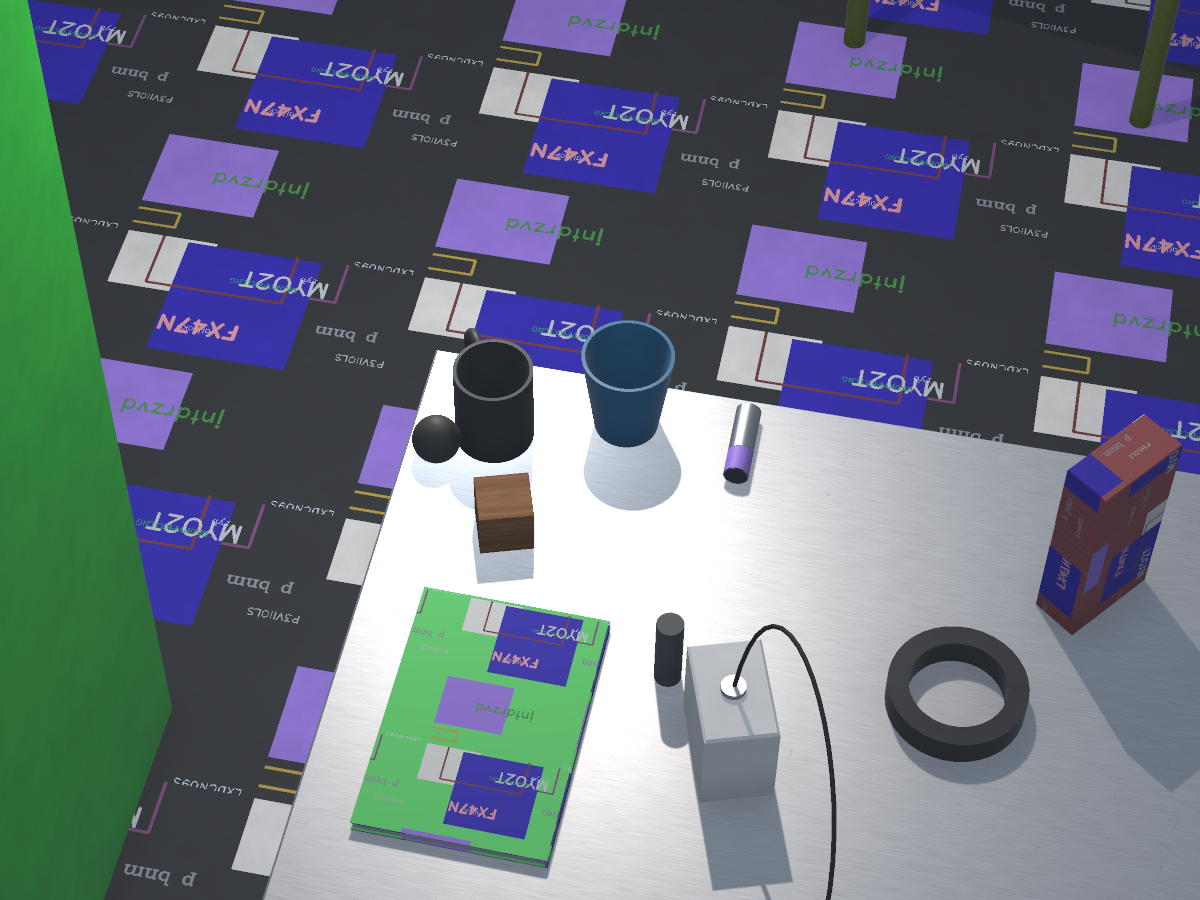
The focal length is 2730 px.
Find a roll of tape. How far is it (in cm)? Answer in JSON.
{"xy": [942, 734], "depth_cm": 205.0}
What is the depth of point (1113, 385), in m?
3.17
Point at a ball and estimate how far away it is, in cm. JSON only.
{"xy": [436, 438], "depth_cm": 220.6}
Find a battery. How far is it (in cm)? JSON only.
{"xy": [742, 443], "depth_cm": 222.6}
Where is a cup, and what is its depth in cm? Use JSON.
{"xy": [627, 380], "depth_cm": 226.3}
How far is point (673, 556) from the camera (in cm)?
218.0
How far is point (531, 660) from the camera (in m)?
2.10
